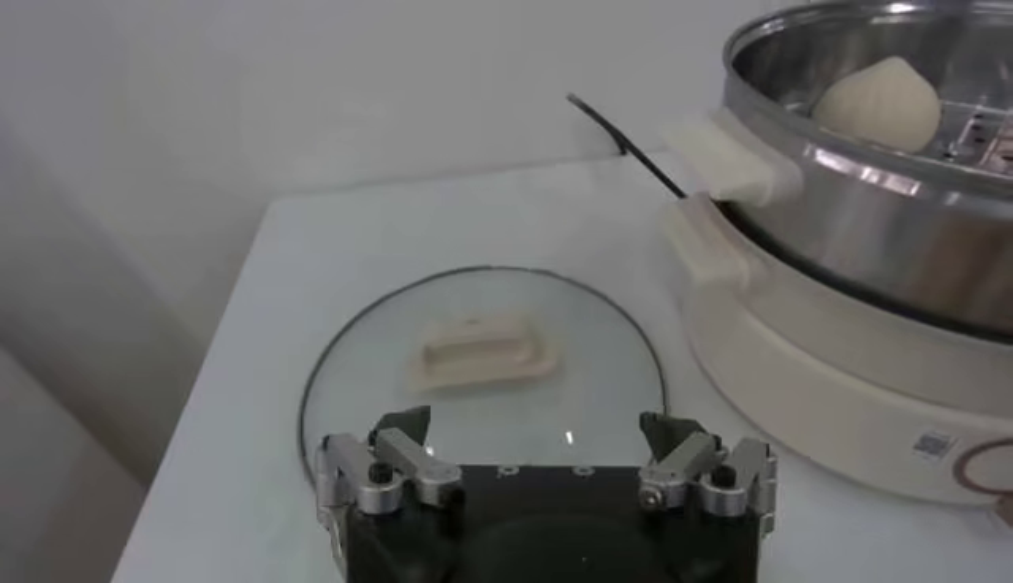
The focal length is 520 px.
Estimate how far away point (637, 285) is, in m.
0.490
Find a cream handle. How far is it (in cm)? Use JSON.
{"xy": [477, 357], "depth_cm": 39.7}
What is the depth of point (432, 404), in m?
0.398
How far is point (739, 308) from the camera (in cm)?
34.4
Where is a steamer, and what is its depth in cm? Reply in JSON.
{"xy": [855, 206], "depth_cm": 25.1}
